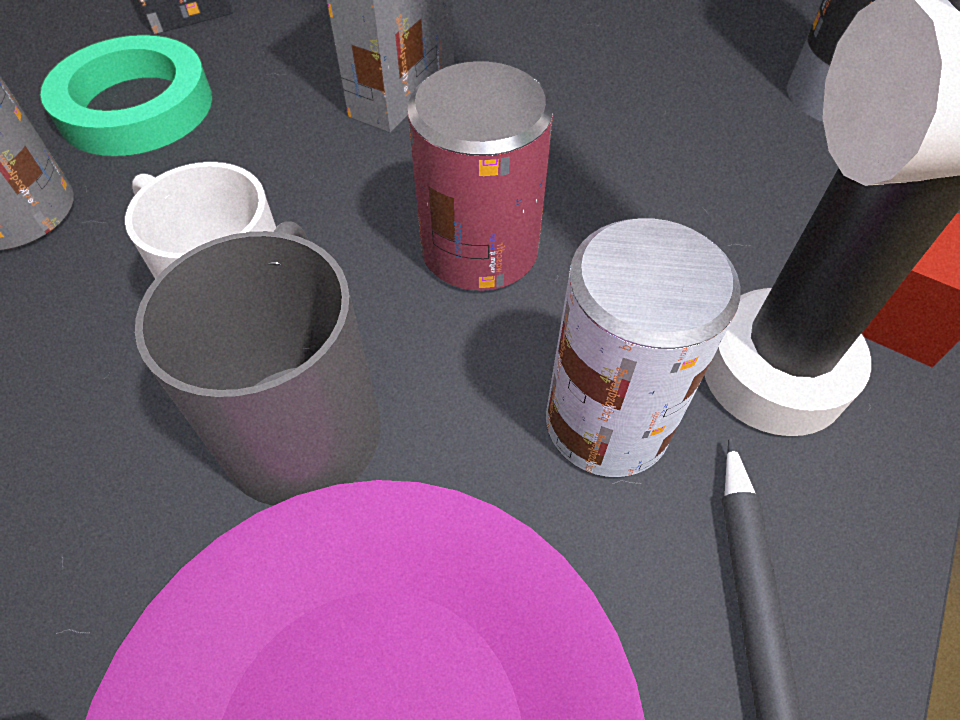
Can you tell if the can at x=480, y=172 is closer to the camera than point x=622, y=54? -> yes
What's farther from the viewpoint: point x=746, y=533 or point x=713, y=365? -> point x=713, y=365
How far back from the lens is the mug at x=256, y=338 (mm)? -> 347
